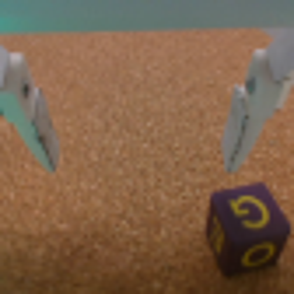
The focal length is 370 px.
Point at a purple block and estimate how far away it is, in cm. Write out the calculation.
Location: (246, 232)
Edges: (238, 187), (258, 269)
Size in the image = sqrt((258 - 238)^2 + (269 - 187)^2) = 84 px
True size ≈ 4.8 cm
Distance = focal length * true size / size in the image = 370 * 4.8 / 84 = 21.1 cm
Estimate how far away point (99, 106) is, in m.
0.34
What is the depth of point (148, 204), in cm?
25.7
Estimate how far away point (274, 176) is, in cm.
27.5
